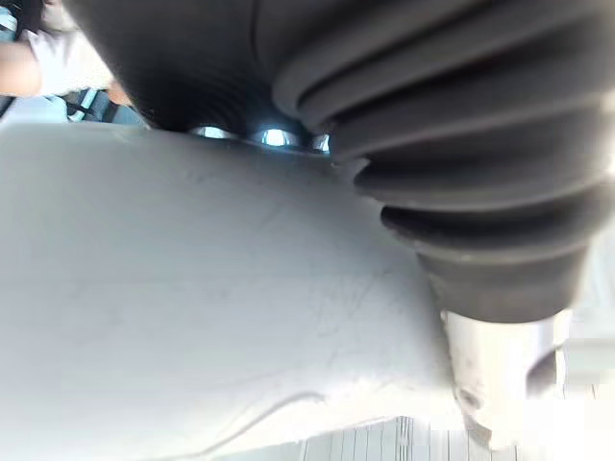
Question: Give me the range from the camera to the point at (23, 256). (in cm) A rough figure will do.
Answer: 7 cm

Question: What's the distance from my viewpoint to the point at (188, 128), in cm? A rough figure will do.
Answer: 9 cm

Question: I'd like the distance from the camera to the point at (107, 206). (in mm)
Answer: 68 mm

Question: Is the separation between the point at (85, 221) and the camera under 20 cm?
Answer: yes

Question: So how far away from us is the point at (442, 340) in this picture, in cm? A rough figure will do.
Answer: 8 cm

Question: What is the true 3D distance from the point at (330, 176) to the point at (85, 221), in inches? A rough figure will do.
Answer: 2 in

